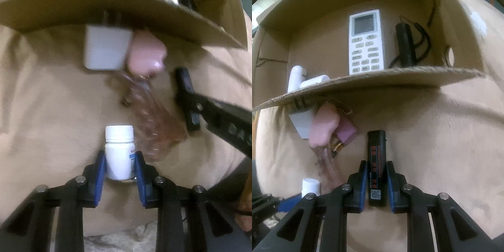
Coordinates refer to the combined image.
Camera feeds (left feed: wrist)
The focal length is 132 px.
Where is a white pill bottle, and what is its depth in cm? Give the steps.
Location: (119, 151)
Endpoints: (105, 153), (135, 153)
Apparent size = 135 - 105 = 30 px
True size ≈ 2.6 cm
Distance from the camera = focal length × true size / apparent size = 132 × 2.6 / 30 = 11.4 cm
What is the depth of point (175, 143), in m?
0.143
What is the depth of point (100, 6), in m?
0.078
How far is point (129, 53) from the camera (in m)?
0.110
